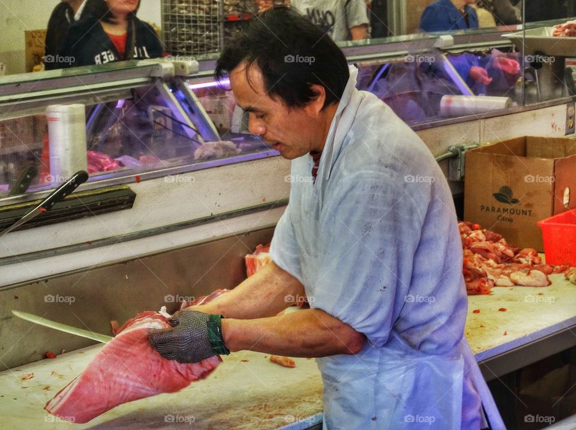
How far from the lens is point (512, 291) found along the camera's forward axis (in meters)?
3.09

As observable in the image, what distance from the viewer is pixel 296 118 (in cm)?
182

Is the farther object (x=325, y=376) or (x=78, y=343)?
(x=78, y=343)

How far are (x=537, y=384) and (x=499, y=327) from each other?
3.81ft

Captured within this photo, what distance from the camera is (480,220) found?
3.61 m

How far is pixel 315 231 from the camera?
6.43 feet

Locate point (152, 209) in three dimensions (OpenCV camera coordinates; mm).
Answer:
(-495, -20, 2750)

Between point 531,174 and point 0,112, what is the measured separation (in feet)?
7.27

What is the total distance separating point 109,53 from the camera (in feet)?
16.2

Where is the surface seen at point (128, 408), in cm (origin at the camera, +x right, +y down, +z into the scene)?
(-47, 57, 219)

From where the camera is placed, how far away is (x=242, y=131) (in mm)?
3184

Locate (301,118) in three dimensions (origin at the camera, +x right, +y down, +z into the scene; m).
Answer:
(0.03, -0.23, 1.83)

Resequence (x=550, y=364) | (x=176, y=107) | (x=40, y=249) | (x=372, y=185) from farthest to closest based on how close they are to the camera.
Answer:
(x=550, y=364) > (x=176, y=107) > (x=40, y=249) > (x=372, y=185)

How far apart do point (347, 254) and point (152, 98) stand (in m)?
1.60

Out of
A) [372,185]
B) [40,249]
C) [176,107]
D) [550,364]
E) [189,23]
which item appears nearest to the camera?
[372,185]

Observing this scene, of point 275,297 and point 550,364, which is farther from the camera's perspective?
point 550,364

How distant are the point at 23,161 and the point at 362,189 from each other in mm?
1372

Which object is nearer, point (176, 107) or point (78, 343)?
point (78, 343)

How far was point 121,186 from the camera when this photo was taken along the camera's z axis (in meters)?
2.64

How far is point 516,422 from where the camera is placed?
3.47 meters

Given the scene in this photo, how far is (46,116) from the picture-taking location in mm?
2576

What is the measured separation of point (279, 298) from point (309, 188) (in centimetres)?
43

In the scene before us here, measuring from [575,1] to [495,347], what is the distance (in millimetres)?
3955
